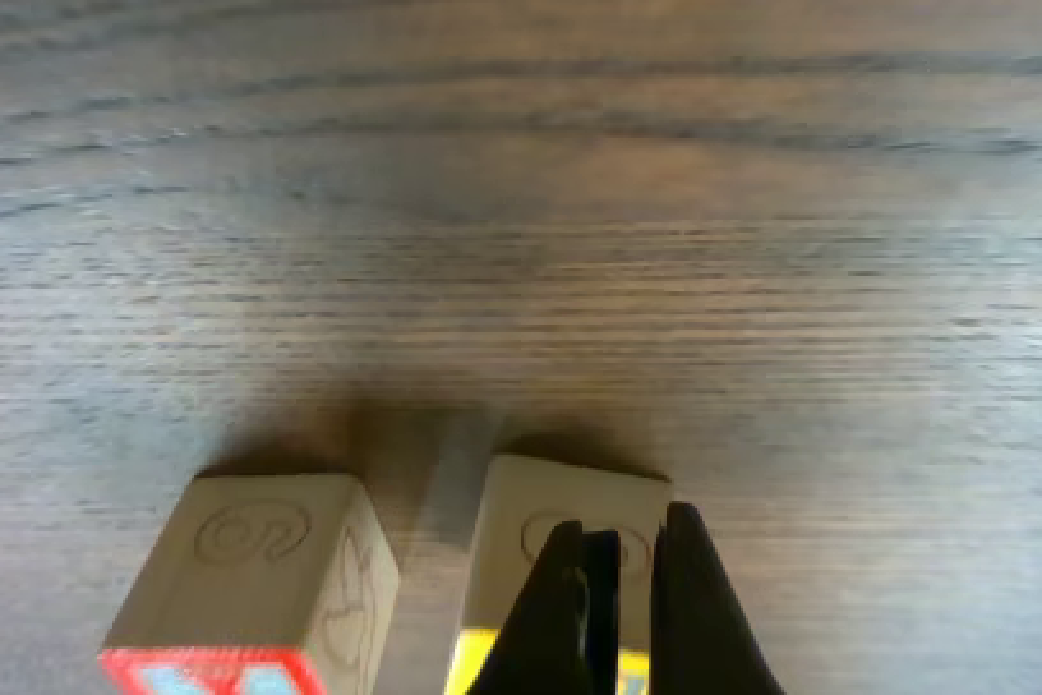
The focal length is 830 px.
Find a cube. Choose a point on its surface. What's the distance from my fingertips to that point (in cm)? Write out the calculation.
Where the fingertips would meet: at (595, 566), depth ≈ 9.5 cm
Cube: at (241, 645), depth ≈ 11.1 cm
Ahead = object depth - fingertip depth = 11.1 - 9.5 = 1.6 cm
Right of the fingertips ≈ -4.8 cm
Down from the fingertips ≈ 1.7 cm
Total distance = √(ahead² + right² + down²) = √(1.6² + (-4.8)² + 1.7²) = 5.3 cm
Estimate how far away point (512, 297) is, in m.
0.11
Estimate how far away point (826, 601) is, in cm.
15.0
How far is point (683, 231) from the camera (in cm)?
10.3
